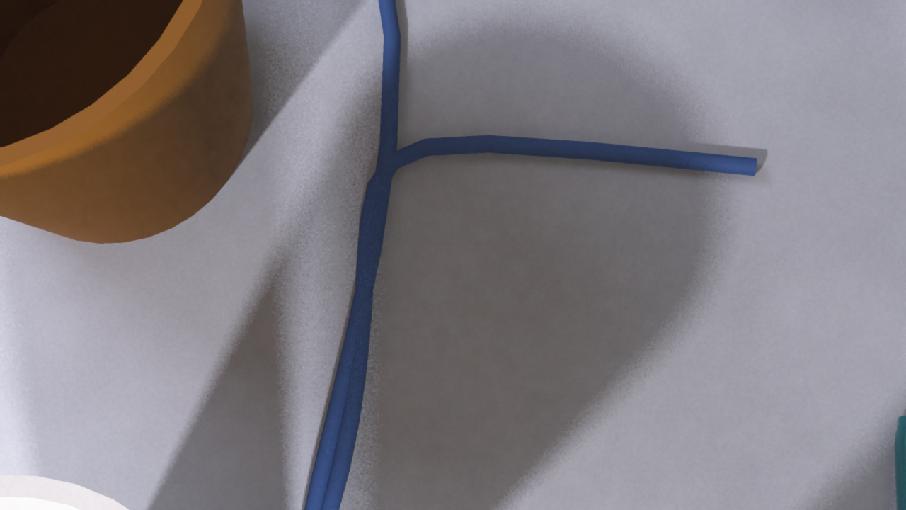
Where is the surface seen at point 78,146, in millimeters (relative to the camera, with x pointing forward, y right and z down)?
(224, -60, -17)

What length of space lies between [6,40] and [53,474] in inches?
3.93

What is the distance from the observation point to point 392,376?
303mm

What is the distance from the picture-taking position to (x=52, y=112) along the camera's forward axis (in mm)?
317

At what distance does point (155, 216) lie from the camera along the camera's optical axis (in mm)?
295

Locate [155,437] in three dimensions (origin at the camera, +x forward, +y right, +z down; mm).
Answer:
(302, -64, 39)

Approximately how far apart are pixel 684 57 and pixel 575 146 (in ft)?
0.11

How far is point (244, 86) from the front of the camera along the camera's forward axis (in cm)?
29.2

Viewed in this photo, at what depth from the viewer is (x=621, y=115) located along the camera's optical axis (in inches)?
12.39

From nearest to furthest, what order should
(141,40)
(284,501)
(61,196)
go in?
(61,196) → (284,501) → (141,40)

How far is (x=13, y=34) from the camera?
1.054 ft

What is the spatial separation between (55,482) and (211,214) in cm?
12.7

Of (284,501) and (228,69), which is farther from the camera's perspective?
(284,501)

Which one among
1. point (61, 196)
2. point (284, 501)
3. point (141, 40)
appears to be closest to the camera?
point (61, 196)

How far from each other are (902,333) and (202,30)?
0.16 metres

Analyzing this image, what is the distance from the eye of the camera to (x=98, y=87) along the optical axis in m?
0.32

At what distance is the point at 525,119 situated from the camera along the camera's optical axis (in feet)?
1.03

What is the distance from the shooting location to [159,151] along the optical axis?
0.26 meters

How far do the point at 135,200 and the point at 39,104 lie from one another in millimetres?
59

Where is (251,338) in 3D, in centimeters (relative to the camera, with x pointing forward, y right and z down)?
(30.6, -4.4, 1.8)

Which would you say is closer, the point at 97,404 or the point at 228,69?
the point at 228,69
